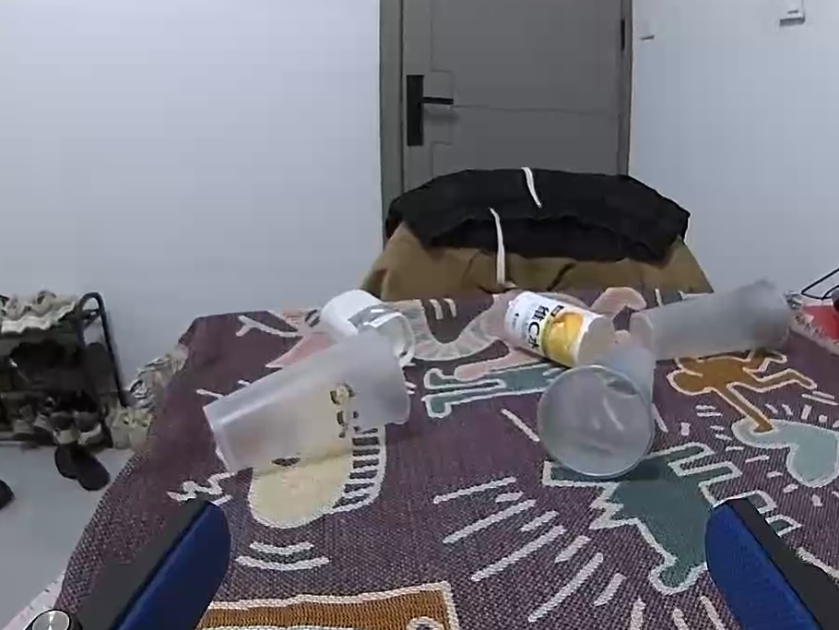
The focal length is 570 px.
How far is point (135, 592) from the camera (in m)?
0.072
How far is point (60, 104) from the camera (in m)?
1.438
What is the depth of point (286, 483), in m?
0.396
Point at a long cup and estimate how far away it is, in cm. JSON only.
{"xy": [348, 387], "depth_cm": 42.2}
